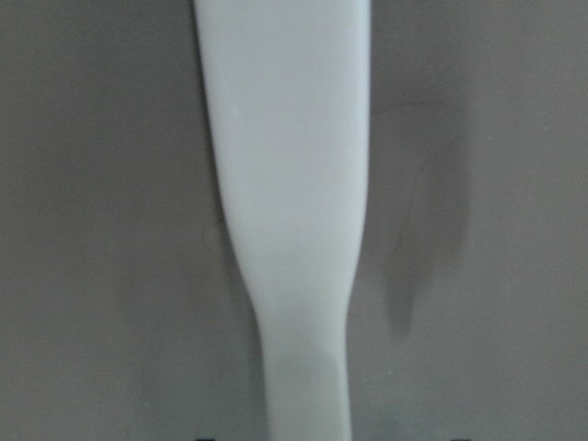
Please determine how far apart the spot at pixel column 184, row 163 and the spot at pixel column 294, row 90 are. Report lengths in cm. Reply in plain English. approx 4.9 centimetres
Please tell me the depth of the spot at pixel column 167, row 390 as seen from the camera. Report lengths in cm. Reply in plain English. Somewhere near 18.8 centimetres.
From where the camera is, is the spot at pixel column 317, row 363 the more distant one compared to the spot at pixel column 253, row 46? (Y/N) Y.
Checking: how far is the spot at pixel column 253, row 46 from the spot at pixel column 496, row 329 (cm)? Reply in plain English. The distance is about 16.0 centimetres.
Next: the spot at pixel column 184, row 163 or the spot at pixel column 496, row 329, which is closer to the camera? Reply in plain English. It's the spot at pixel column 184, row 163.
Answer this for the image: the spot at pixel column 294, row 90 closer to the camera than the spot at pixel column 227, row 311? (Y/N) Y.
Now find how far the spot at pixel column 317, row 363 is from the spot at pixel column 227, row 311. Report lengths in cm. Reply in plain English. approx 4.3 centimetres
